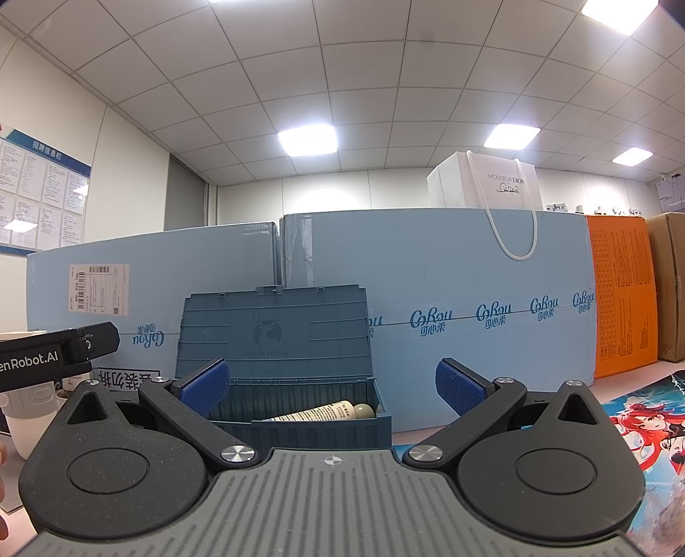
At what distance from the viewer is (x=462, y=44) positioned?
1673 millimetres

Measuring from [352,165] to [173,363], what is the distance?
3983 mm

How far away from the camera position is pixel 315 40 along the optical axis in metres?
1.707

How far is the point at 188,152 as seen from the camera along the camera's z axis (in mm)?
3148

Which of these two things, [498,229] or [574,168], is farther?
[574,168]

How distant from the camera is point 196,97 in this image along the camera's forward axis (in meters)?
2.181

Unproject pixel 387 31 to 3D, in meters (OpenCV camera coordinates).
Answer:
(0.378, -1.693, 1.621)

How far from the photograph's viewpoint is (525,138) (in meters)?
2.999

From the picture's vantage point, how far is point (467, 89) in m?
2.246

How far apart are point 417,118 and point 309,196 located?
72.64 inches

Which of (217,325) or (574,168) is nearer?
(217,325)

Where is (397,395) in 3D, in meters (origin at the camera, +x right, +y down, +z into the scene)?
(0.079, 0.132, 0.360)

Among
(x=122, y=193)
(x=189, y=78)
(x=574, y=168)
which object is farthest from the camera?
(x=574, y=168)

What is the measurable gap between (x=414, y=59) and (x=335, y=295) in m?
2.404

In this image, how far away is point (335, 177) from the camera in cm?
414.2

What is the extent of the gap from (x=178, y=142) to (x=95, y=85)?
1287 millimetres

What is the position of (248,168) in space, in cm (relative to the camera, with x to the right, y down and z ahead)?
(-104.4, -148.1, 380.8)

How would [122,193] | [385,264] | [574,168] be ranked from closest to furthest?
[385,264] → [122,193] → [574,168]

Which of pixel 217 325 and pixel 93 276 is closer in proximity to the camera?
pixel 217 325

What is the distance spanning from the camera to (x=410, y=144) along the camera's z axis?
3.372 m

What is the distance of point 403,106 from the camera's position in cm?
261.3

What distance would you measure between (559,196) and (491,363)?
4729 millimetres

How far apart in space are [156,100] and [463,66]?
2.533 metres
